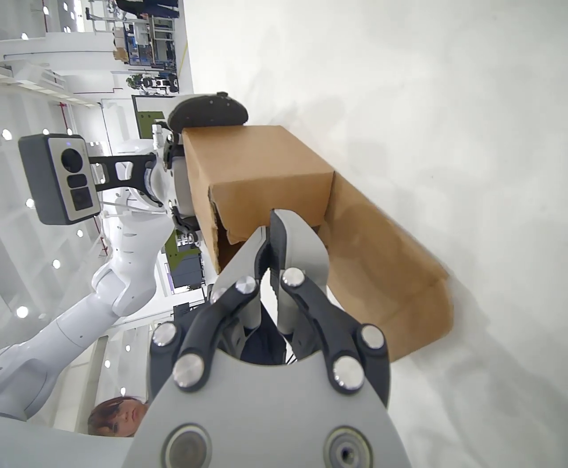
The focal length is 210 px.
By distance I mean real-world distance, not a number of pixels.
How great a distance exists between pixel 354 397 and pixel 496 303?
0.211 feet

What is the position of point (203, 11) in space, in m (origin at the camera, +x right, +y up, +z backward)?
(-0.118, 0.346, -0.318)

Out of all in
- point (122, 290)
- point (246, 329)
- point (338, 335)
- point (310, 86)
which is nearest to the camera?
point (338, 335)

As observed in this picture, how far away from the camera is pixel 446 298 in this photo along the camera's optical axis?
0.080m

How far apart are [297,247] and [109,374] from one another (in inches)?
260.25

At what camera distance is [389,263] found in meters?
0.105

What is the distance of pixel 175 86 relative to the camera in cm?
474.1

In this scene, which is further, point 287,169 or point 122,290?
point 122,290

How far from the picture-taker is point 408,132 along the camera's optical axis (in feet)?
0.283

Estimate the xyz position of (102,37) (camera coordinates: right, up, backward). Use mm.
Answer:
(-3705, 3990, -4058)

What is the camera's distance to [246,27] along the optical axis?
0.647ft

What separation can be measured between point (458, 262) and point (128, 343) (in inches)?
277.00

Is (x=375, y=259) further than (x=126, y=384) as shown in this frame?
No

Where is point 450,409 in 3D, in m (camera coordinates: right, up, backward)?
(0.085, -0.091, -0.090)

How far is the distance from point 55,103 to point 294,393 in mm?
8270

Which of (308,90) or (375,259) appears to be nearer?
(375,259)

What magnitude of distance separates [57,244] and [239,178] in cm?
682.8

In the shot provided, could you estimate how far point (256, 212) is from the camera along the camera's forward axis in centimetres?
12.4

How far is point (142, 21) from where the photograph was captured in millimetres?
3914

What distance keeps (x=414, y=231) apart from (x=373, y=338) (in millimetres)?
55

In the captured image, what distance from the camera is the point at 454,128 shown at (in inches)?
2.77

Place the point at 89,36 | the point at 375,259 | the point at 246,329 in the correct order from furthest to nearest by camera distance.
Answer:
the point at 89,36 → the point at 375,259 → the point at 246,329

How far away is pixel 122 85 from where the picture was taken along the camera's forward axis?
512.8 centimetres
